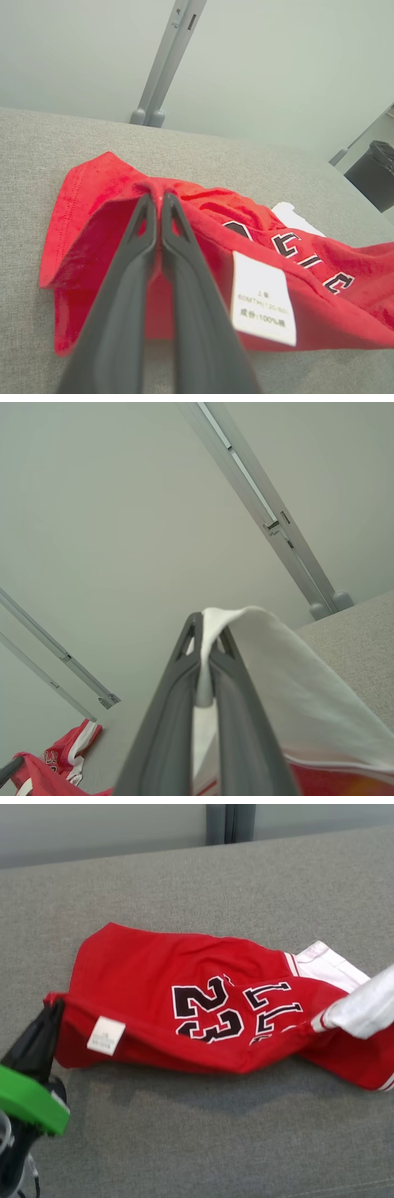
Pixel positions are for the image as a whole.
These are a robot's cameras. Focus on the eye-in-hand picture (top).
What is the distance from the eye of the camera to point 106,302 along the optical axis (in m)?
0.06

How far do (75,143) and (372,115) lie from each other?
1264 millimetres

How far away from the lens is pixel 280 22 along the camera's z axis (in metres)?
0.72

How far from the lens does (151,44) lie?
0.61m

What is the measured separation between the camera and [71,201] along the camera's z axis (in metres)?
0.25

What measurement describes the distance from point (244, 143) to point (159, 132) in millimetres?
213

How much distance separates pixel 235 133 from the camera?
3.192 ft

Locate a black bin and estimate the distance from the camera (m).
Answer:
(387, 172), 1.216 m

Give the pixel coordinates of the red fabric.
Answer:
(291, 257)

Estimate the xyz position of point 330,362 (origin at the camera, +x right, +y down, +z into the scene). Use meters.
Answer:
(0.138, 0.173, 0.305)

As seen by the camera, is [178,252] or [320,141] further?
[320,141]

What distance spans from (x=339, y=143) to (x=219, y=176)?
1.05 metres

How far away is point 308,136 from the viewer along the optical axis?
1155 millimetres

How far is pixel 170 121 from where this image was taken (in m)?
0.82

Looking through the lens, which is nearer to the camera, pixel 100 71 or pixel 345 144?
pixel 100 71

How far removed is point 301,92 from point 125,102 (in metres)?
0.60

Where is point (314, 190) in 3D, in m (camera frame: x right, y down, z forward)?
(0.220, -0.013, 0.553)

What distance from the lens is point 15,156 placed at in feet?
0.89

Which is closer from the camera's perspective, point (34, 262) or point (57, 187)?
point (34, 262)
